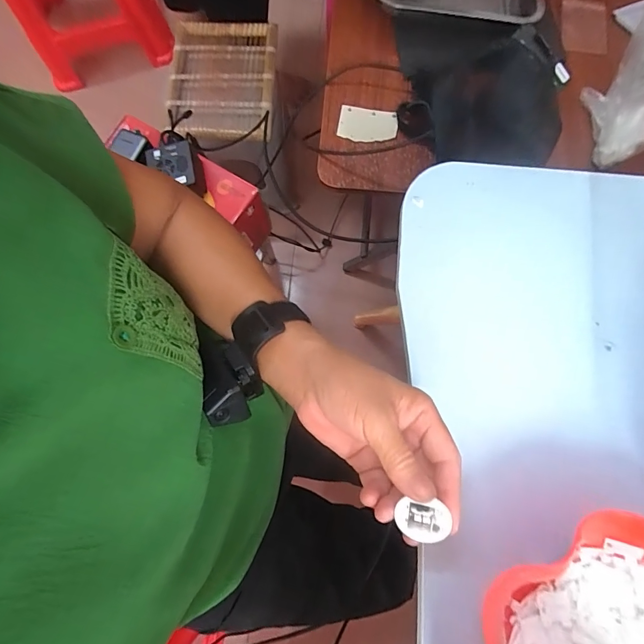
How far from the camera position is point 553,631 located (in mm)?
267

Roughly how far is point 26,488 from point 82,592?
6.4 cm

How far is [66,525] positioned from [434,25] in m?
0.723

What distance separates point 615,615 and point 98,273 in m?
0.386

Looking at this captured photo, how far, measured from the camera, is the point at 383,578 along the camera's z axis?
51.9 cm

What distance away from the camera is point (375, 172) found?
55.6cm

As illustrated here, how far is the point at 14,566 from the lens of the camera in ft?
0.568

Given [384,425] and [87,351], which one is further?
[384,425]

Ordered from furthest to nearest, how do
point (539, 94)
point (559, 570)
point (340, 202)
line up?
point (340, 202) → point (539, 94) → point (559, 570)

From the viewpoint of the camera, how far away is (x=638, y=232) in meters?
0.327

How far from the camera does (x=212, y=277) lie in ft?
1.002

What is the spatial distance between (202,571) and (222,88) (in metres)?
0.915

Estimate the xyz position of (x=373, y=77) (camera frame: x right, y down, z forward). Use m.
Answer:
(0.077, -0.363, 0.580)

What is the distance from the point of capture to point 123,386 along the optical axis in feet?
0.675

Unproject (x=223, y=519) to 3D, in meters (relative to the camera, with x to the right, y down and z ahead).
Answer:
(-0.081, 0.164, 0.324)

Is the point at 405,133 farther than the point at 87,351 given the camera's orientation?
Yes

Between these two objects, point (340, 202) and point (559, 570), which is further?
point (340, 202)

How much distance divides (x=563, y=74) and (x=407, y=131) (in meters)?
0.228

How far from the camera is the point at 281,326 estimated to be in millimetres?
280

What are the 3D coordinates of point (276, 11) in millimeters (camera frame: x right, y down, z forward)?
(-154, -1039, 1308)

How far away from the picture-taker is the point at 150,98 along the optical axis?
124.7 cm

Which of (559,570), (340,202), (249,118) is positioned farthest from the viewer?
(340,202)

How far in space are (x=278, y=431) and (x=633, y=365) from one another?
315mm
